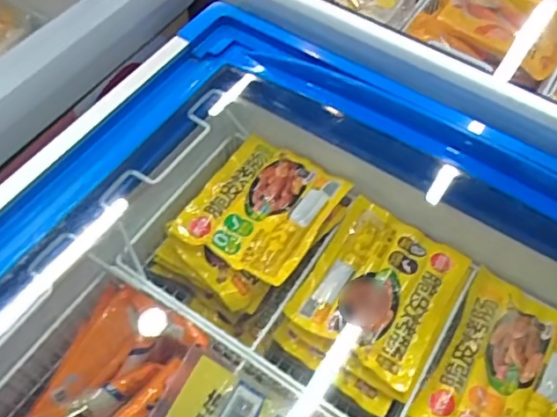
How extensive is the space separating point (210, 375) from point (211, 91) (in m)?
0.363

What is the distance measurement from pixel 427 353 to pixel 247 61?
1.453 feet

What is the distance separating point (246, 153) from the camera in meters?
0.811

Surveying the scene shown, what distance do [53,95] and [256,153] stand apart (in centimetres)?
28.3

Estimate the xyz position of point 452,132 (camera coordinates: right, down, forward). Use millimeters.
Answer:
(208, -91, 654)

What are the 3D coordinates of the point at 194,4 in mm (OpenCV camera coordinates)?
(-129, -310, 835)

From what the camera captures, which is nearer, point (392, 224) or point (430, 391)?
point (430, 391)

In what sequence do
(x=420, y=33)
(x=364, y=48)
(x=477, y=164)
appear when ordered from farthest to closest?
1. (x=420, y=33)
2. (x=364, y=48)
3. (x=477, y=164)

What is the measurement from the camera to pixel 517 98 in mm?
700

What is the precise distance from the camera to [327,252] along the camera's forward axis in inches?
29.14

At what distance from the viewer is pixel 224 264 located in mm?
742

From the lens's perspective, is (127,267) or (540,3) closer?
(127,267)

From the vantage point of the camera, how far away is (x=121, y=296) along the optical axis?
0.758m

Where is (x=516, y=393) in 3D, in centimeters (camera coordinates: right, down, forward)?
(28.7, 22.3, 66.6)

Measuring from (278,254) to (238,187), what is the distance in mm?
123

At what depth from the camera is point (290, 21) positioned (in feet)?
2.460

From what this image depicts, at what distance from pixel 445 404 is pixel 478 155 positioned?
0.298m

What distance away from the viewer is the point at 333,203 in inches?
30.00

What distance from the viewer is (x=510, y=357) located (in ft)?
2.258

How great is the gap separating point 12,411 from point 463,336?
1.885 ft

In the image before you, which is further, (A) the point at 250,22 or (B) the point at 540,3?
(B) the point at 540,3

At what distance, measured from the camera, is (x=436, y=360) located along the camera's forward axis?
68.6 centimetres

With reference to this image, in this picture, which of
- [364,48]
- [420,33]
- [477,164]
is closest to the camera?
[477,164]
